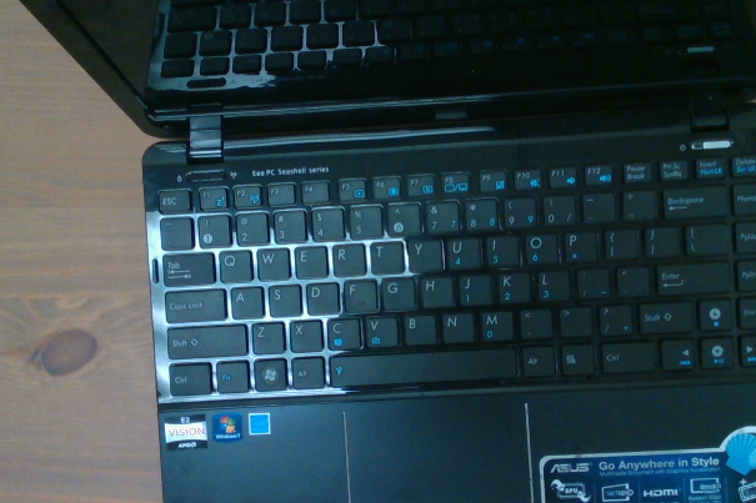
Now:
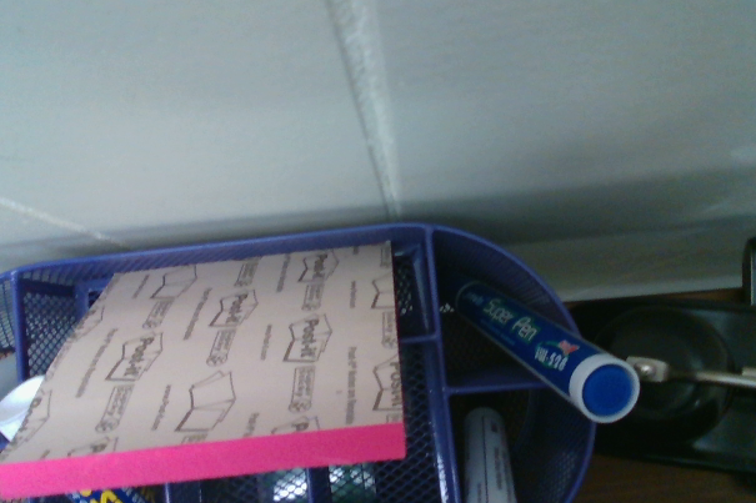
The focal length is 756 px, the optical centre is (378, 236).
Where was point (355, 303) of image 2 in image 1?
out of view
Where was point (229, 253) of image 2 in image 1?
out of view
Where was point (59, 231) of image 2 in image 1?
out of view
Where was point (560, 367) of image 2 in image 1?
out of view
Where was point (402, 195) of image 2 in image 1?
out of view
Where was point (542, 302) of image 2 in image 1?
out of view
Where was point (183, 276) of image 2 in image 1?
out of view
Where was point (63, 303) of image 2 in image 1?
out of view
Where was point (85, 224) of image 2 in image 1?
out of view
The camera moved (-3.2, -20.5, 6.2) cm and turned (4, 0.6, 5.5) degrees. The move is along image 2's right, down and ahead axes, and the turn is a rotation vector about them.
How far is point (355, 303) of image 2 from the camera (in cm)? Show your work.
In image 1: out of view, so can't triangulate
Depth ≈ 23.0 cm
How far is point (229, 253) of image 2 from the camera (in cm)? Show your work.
In image 1: out of view, so can't triangulate
Depth ≈ 25.9 cm
